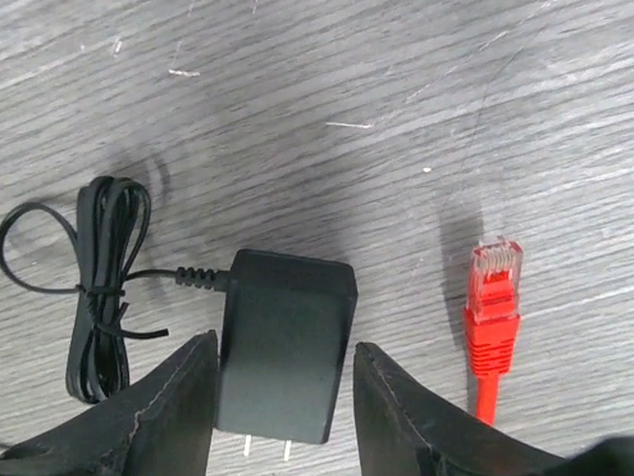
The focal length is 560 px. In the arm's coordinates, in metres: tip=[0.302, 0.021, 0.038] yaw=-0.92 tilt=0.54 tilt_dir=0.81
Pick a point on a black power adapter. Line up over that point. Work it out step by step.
Black power adapter: at (290, 307)
Where the gripper would land: (280, 351)
Gap right in the image: about 0.002 m
Gap up in the image: about 0.012 m
Image right, in the arm's axes = (cos(yaw), sin(yaw)) = (cos(-0.92), sin(-0.92)) = (0.606, -0.796)
Image up, in the arm's axes = (-sin(yaw), cos(yaw)) = (0.796, 0.606)
Move = gap right * image right + gap up * image up = 0.002 * (0.606, -0.796) + 0.012 * (0.796, 0.606) = (0.011, 0.006) m
Target = tip + move = (0.302, 0.021) + (0.011, 0.006) = (0.313, 0.027) m
Distance to move = sqrt(0.011^2 + 0.006^2) = 0.013 m
Lined up to begin with (within 0.02 m)? 0.013 < 0.02, so yes
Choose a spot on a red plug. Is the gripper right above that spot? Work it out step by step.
Red plug: at (493, 318)
Where the gripper would land: (280, 351)
Gap right in the image: about 0.059 m
Gap up in the image: about 0.005 m
Image right, in the arm's axes = (cos(yaw), sin(yaw)) = (cos(-0.92), sin(-0.92)) = (0.606, -0.796)
Image up, in the arm's axes = (-sin(yaw), cos(yaw)) = (0.796, 0.606)
Move = gap right * image right + gap up * image up = 0.059 * (0.606, -0.796) + 0.005 * (0.796, 0.606) = (0.040, -0.044) m
Target = tip + move = (0.302, 0.021) + (0.040, -0.044) = (0.342, -0.023) m
Distance to move = sqrt(0.040^2 + (-0.044)^2) = 0.059 m
Lined up (within 0.02 m)? 0.059 >= 0.02, so no
